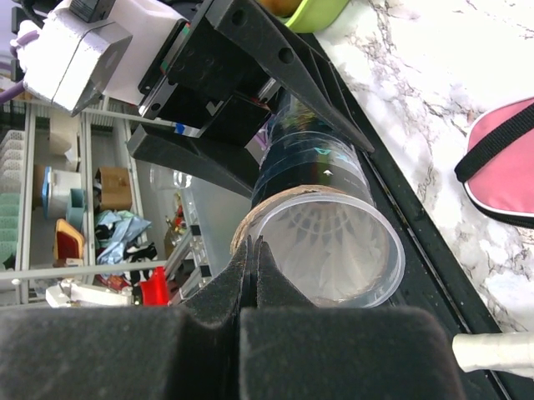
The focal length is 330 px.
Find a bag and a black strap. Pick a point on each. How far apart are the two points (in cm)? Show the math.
Bag: pixel (496, 170), depth ≈ 28.1 cm
Black strap: pixel (520, 124), depth ≈ 26.6 cm
Gap across the image ≈ 3.8 cm
Depth gap = 28.1 - 26.6 = 1.5 cm
Straight-line distance = √(gap across the image² + depth gap²) = √(3.8² + 1.5²) = 4.1 cm
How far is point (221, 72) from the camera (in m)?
0.20
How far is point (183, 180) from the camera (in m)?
0.93
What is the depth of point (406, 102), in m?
0.38
